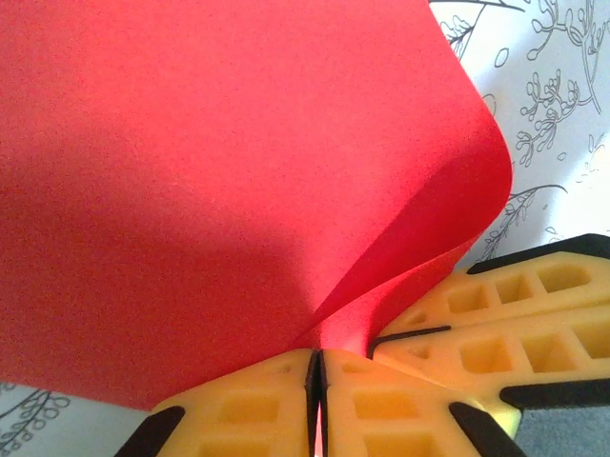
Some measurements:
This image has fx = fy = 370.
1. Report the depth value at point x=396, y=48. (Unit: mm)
76
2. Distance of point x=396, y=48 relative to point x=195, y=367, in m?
0.077
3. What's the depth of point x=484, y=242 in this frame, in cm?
12.5
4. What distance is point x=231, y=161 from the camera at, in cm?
6.5
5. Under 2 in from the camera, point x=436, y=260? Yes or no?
No
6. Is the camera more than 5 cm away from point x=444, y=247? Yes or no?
Yes
